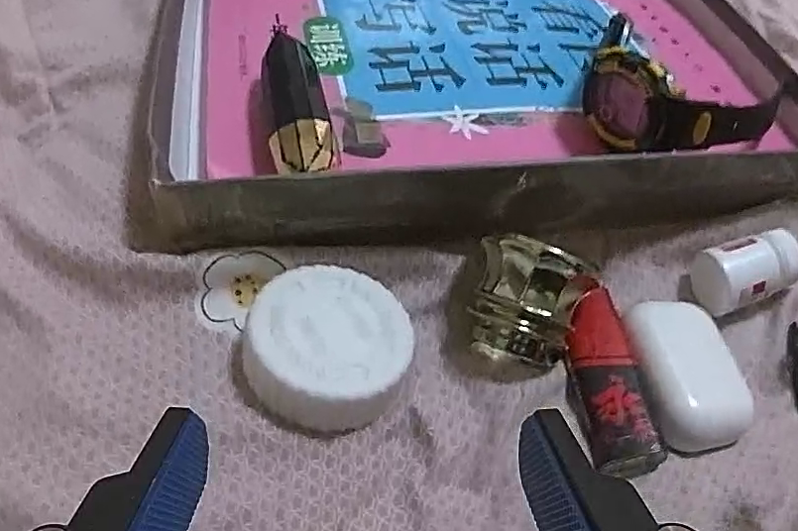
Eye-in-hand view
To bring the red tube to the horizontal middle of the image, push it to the left.
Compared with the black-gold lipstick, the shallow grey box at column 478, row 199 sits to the right in the photo.
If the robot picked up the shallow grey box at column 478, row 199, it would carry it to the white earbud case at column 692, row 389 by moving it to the right in the frame.
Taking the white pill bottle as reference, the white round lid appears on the left side in the photo.
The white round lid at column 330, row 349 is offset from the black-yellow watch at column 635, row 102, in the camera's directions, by 11.6 centimetres to the left, 8.7 centimetres down and 4.7 centimetres back.
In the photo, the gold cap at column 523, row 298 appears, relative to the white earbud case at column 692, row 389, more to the left.
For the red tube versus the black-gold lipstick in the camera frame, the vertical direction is down.
